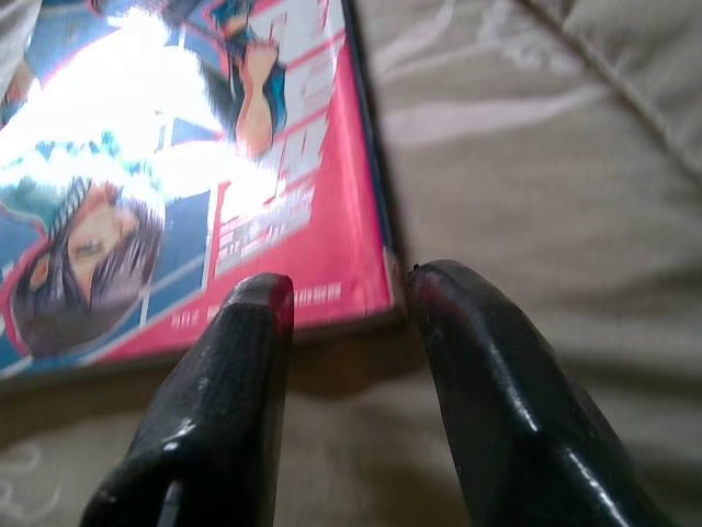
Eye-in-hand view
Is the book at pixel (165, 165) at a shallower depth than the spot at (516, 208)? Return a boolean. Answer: False
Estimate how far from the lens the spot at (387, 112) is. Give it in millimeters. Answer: About 139 mm from the camera.
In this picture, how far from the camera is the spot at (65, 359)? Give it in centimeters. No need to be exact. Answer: It's 13 cm away.
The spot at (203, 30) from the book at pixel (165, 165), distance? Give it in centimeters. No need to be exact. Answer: Around 7 cm, point to point.
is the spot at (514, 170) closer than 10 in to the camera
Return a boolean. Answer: True
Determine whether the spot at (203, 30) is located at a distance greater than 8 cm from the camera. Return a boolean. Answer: True
